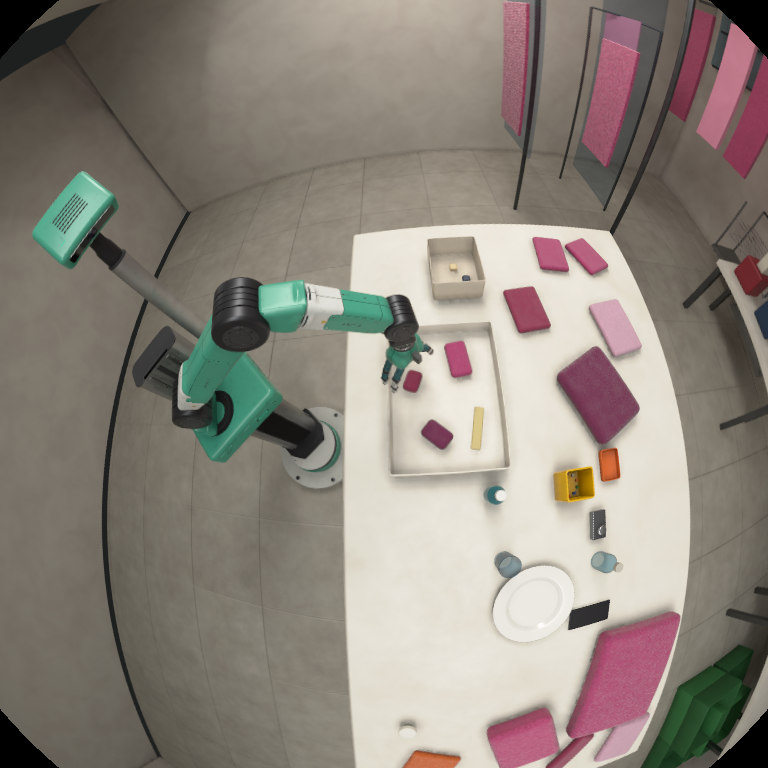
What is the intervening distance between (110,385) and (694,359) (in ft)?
17.052

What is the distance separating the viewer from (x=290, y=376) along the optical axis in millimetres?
1923

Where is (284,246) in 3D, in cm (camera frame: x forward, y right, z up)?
(238.2, -87.5, 120.9)

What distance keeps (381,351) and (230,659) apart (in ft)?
7.596

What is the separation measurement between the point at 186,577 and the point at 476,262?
260.6 cm

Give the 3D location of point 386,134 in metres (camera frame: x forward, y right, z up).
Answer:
(2.446, 0.026, 2.635)

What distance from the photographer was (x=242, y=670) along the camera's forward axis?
125.9cm

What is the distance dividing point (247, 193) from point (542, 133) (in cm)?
348.9

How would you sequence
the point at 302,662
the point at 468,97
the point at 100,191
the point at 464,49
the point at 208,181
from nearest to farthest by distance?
the point at 100,191
the point at 302,662
the point at 464,49
the point at 468,97
the point at 208,181

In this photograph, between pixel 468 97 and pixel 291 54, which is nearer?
pixel 291 54

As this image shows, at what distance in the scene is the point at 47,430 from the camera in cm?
138.3

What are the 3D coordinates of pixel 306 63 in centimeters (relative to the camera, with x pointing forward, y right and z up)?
(158.6, -71.0, 293.5)

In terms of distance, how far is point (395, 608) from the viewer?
2.366 feet

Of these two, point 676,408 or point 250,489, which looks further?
point 250,489

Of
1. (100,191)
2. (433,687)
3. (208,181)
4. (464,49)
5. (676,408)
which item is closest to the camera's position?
(100,191)

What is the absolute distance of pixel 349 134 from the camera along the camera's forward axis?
2.431 m

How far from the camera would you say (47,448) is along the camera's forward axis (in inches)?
53.46

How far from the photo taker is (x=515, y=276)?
1023 mm

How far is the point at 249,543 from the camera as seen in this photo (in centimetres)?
158.8

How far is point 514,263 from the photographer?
1.044 metres

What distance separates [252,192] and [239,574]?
12.530ft

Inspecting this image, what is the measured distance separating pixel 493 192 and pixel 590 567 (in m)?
2.827

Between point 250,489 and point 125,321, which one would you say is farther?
point 125,321
